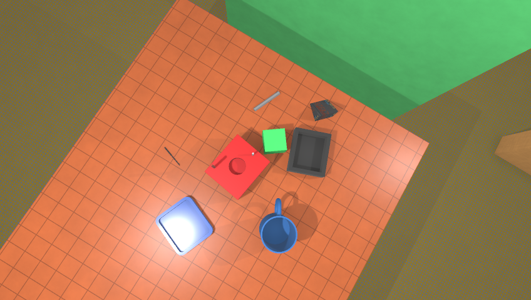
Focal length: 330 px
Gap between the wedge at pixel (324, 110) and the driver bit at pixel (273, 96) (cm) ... 8
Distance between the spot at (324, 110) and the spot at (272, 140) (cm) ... 15
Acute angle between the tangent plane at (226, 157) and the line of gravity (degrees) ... 90
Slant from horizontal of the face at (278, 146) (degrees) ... 0
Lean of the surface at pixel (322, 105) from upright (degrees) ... 40
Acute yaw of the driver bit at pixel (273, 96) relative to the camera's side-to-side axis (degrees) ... 36
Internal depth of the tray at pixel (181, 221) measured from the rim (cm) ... 1
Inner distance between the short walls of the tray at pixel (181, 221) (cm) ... 9
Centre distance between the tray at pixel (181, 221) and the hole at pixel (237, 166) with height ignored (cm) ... 18
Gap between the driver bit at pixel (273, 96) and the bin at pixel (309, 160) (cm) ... 9
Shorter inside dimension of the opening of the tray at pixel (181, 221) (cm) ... 8
